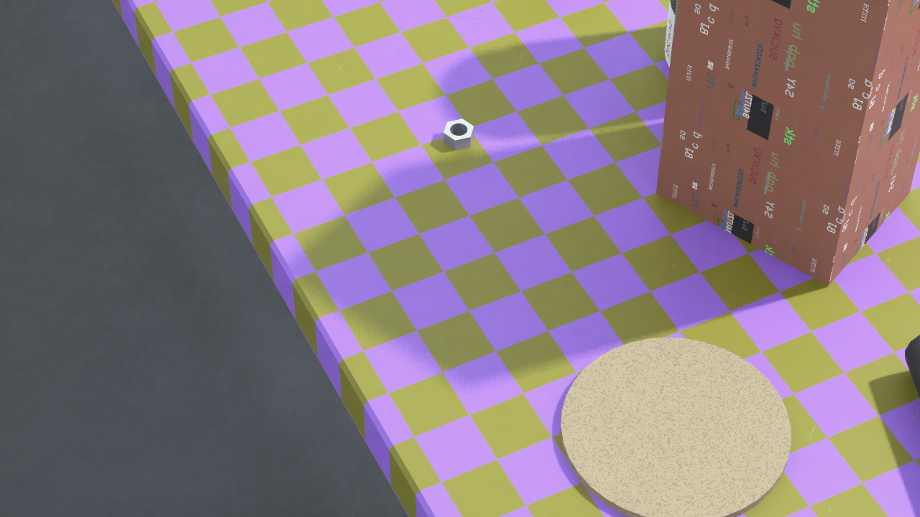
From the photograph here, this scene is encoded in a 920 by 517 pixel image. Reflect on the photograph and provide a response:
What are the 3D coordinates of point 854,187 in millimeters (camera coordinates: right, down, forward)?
(165, -30, 816)

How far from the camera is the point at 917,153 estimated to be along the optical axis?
872mm

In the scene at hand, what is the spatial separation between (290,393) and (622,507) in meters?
0.968

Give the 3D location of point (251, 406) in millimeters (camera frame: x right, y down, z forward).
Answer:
(-182, 130, 1709)

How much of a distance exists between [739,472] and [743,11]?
0.610 ft

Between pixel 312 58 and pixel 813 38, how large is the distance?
0.282 m

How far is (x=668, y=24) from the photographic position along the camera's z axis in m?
0.934

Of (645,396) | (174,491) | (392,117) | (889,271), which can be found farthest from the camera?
(174,491)

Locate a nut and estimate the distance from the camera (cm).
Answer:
[458,128], 91.9 cm

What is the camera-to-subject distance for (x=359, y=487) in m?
1.652

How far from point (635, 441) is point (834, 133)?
0.150m

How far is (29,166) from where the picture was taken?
75.02 inches

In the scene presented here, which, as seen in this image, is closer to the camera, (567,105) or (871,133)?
(871,133)

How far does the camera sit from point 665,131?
863mm

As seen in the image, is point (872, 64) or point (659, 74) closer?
point (872, 64)

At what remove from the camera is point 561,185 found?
35.36 inches

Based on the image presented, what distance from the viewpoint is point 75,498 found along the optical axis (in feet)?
5.394

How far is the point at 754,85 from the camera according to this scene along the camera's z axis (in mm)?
809
